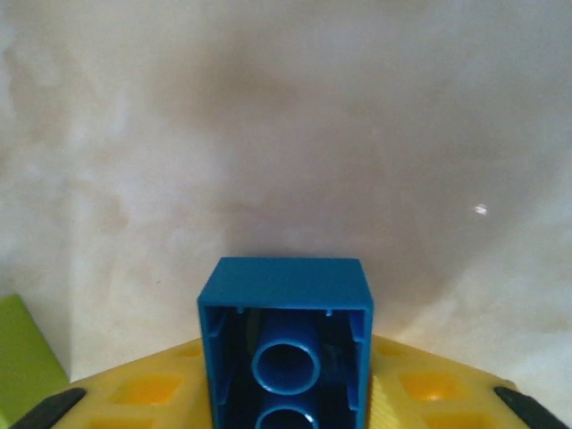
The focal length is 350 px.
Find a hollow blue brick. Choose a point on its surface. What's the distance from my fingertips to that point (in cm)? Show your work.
Where the fingertips would meet: pixel (288, 351), depth ≈ 9.3 cm
Hollow blue brick: pixel (287, 321), depth ≈ 7.3 cm
Ahead = object depth - fingertip depth = 7.3 - 9.3 = -2.0 cm
Right of the fingertips ≈ 0.0 cm
Down from the fingertips ≈ -1.4 cm
Total distance = √(ahead² + right² + down²) = √((-2.0)² + 0.0² + (-1.4)²) = 2.4 cm
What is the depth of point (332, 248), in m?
0.08
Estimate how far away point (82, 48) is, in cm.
7.4
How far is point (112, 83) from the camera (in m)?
0.08
